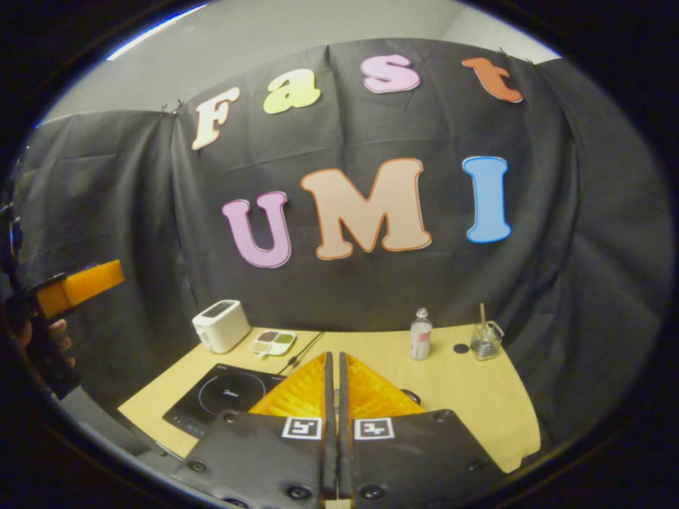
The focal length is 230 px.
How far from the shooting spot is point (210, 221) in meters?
0.787

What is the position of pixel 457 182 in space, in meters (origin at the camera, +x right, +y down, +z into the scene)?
(0.342, -0.239, 0.569)

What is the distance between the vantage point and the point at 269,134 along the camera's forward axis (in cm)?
64.6

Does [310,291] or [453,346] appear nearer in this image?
[453,346]

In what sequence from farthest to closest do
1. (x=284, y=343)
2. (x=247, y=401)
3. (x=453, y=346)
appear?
(x=284, y=343) → (x=453, y=346) → (x=247, y=401)

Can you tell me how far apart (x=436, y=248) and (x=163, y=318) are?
44.14 inches

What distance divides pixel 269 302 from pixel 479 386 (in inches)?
31.29

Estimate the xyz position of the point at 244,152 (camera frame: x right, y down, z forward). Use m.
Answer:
(-0.332, -0.409, 0.674)

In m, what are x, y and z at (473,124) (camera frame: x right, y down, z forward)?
(0.408, -0.452, 0.492)

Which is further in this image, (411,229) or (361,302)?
(361,302)

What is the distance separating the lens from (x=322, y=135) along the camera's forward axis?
0.613 metres

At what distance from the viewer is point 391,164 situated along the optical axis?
0.594 meters

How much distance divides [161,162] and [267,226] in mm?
715

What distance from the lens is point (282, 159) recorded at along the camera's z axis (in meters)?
0.663

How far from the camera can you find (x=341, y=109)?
1.887 ft

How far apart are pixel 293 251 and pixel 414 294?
0.436 metres

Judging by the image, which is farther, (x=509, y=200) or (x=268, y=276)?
(x=268, y=276)

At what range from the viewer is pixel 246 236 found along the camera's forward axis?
2.475 ft

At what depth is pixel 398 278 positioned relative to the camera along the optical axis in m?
0.700

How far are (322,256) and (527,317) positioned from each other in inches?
33.01

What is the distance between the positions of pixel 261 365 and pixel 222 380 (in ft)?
0.544

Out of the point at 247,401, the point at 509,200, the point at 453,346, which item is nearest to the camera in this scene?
the point at 247,401

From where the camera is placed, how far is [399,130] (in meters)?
0.560
